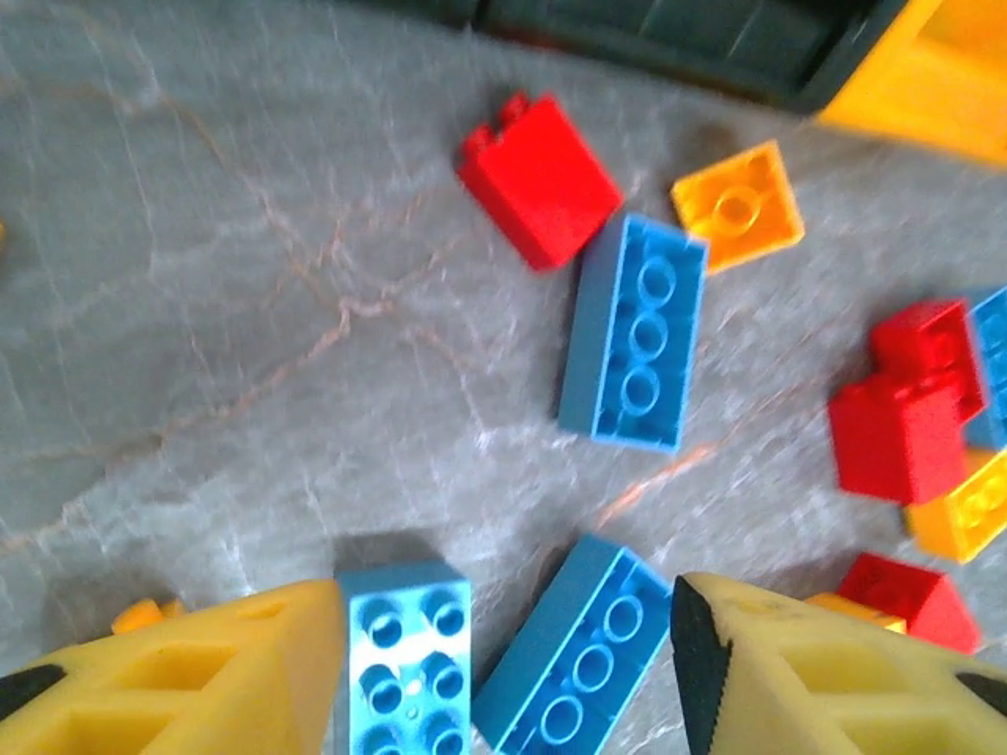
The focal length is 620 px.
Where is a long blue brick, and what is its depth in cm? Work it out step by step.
Pixel: (575, 661)
Edges: (524, 626), (631, 696)
Apparent size = sqrt((631 - 524)**2 + (696 - 626)**2) = 128 px
Real size ~ 3.6 cm
Distance from the camera = focal length * real size / apparent size = 620 * 3.6 / 128 = 17.4 cm
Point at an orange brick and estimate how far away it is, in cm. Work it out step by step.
Pixel: (737, 205)
Edges: (720, 162), (756, 258)
Apparent size = sqrt((756 - 720)**2 + (258 - 162)**2) = 103 px
Real size ~ 3.2 cm
Distance from the camera = focal length * real size / apparent size = 620 * 3.2 / 103 = 19.3 cm
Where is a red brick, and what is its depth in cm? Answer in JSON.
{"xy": [538, 176], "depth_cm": 17.1}
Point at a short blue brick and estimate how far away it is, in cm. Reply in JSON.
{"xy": [402, 669], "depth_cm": 15.3}
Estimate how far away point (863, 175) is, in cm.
25.4
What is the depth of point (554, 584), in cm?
18.4
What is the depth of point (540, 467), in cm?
19.0
